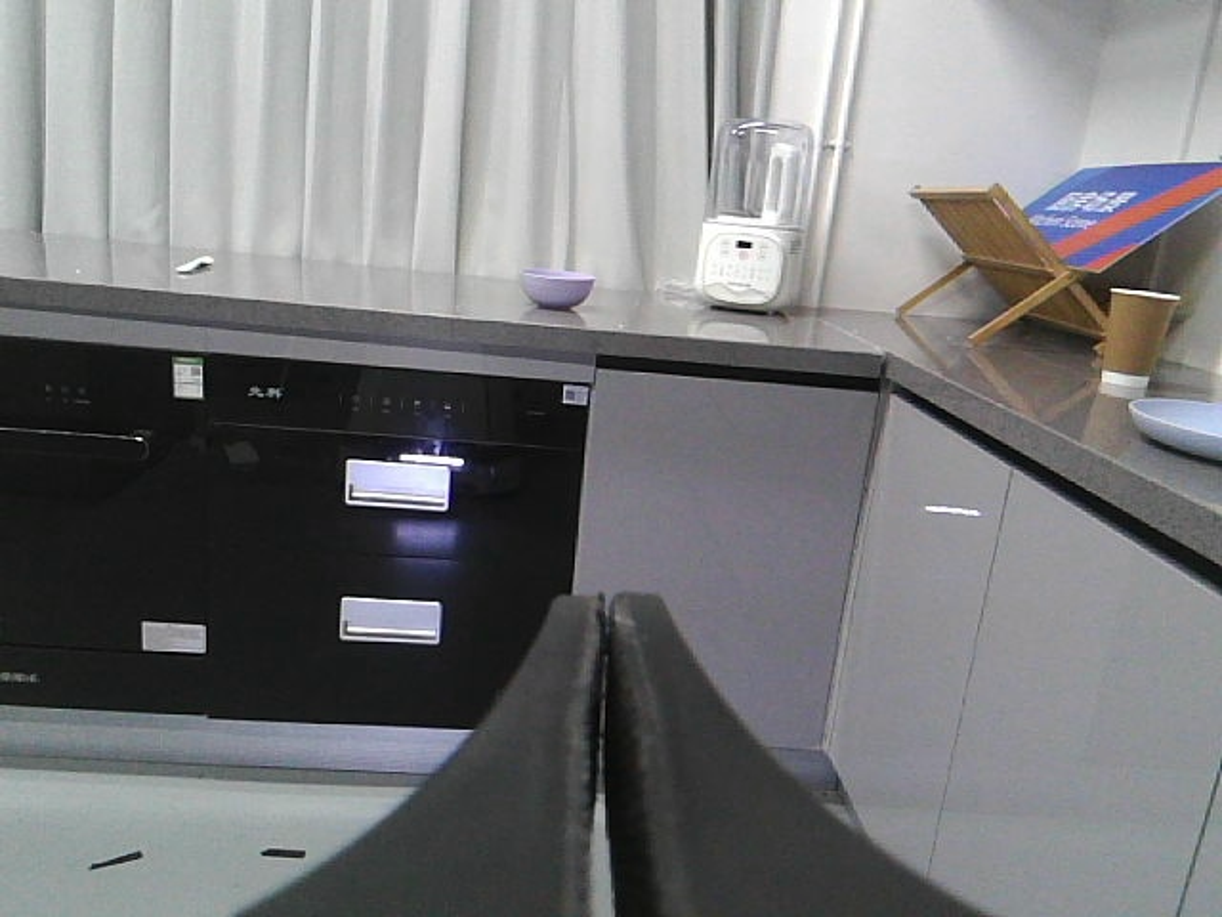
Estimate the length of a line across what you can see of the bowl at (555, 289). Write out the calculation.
Actual span: about 11.8 cm
Edges: (522, 286), (591, 293)
Span in the image = sqrt((591 - 522)^2 + (293 - 286)^2) = 69 px
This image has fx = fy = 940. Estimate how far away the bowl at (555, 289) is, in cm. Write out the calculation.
Distance = focal length * actual span / span in the image = 940 * 11.8 / 69 = 160.8 cm
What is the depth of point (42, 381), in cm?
144.7
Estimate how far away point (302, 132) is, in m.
1.996
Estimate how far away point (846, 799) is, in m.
1.658
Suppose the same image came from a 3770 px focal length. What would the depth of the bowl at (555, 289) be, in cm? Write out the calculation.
Distance = focal length * actual span / span in the image = 3770 * 11.8 / 69 = 644.7 cm
